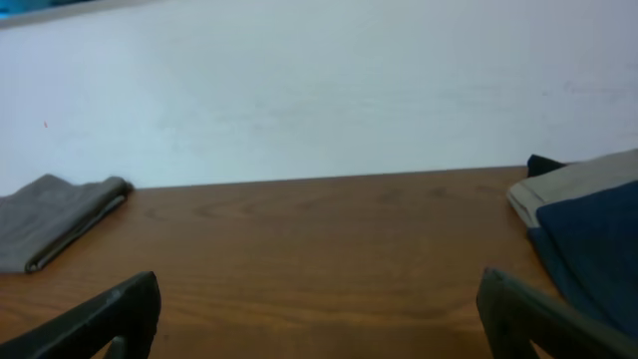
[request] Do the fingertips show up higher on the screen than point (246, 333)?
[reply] Yes.
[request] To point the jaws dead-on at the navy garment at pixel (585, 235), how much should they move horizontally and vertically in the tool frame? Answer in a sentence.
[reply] It's 30.1 centimetres to the right and 13.7 centimetres down in the gripper's frame.
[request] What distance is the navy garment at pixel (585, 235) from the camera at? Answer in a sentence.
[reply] Its depth is about 35.9 centimetres.
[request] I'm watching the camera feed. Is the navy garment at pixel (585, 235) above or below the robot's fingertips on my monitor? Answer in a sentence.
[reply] In the photo, the navy garment at pixel (585, 235) is above the robot's fingertips.
